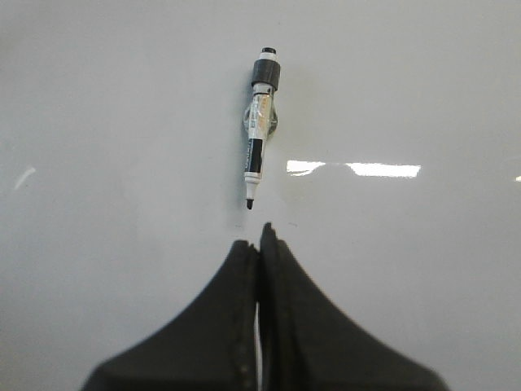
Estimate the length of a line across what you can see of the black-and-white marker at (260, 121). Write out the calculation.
True span ≈ 12.1 cm
Endpoints: (256, 189), (265, 48)
Apparent span = √((265 − 256)² + (189 − 48)²) = 141 px
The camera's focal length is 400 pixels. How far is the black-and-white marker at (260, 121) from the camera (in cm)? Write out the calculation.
Distance from the camera = focal length × true span ÷ apparent span = 400 × 12.1 ÷ 141 = 34.3 cm
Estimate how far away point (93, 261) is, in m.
0.352
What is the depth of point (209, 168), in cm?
35.6
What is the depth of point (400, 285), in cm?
35.2
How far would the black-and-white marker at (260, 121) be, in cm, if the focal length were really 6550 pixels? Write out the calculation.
Distance from the camera = focal length × true span ÷ apparent span = 6550 × 12.1 ÷ 141 = 562.1 cm
